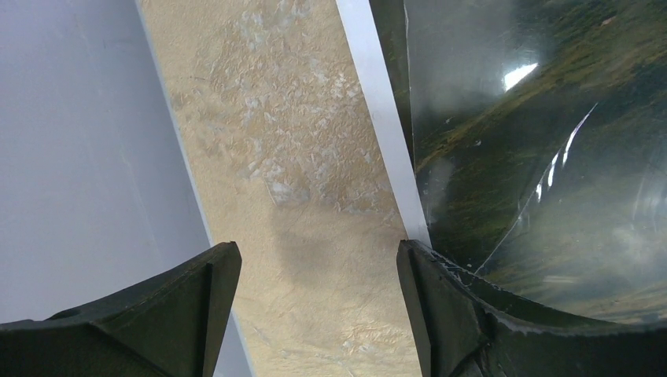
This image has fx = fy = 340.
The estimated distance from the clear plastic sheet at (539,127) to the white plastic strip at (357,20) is 78 mm.
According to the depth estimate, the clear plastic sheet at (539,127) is 118 mm from the camera.
